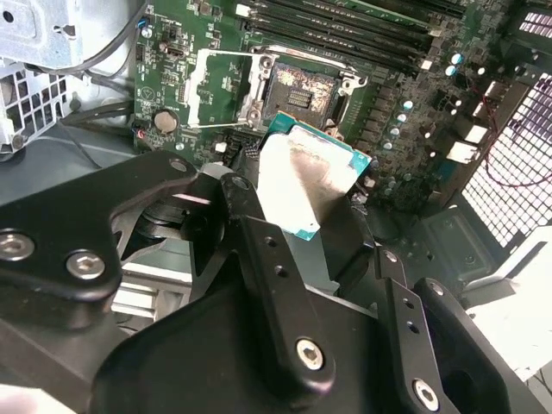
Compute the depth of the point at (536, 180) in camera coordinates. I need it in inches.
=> Estimated at 9.3 in.
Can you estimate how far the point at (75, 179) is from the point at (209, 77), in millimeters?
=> About 240 mm, straight-line.
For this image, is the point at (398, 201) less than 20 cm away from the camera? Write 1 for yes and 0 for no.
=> 0
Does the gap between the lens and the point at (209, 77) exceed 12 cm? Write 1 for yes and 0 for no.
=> 1
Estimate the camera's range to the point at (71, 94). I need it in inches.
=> It's about 12.5 in away.
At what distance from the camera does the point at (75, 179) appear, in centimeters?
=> Approximately 7.8 cm.
